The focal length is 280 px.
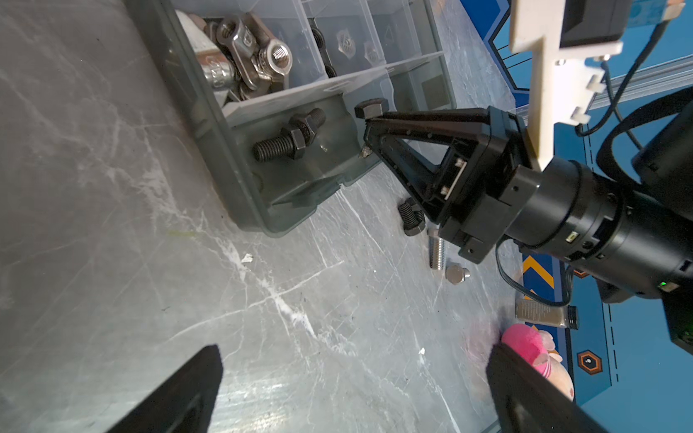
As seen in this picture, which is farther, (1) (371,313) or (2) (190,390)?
(1) (371,313)

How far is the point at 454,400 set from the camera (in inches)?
15.22

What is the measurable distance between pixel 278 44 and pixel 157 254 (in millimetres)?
139

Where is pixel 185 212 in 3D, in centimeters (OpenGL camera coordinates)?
(-9.6, 0.3, -17.0)

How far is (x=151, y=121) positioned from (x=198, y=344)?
124 mm

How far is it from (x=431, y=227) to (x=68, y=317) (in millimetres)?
341

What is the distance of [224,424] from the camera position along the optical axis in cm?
18.1

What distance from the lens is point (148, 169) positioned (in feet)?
0.519

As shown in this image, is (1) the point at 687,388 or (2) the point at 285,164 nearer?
(2) the point at 285,164

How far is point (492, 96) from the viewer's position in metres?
0.617

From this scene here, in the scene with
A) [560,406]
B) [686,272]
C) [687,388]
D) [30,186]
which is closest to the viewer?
[560,406]

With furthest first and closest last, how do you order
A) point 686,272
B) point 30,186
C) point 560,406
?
1. point 686,272
2. point 30,186
3. point 560,406

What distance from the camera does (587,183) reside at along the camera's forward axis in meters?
0.160

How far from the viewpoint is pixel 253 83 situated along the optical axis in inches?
6.87

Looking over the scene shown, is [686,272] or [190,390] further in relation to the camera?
[686,272]

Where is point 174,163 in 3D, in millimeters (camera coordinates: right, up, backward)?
(-101, 30, -167)

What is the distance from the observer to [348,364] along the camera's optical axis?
0.836ft

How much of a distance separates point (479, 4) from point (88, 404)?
0.716 m

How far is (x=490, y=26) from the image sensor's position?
0.563 metres

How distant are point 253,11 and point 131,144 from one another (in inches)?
4.18

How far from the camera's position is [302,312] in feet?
0.734

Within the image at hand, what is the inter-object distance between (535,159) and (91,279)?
0.767ft

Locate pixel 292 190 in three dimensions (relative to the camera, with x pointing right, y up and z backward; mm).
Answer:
(-42, 19, -222)
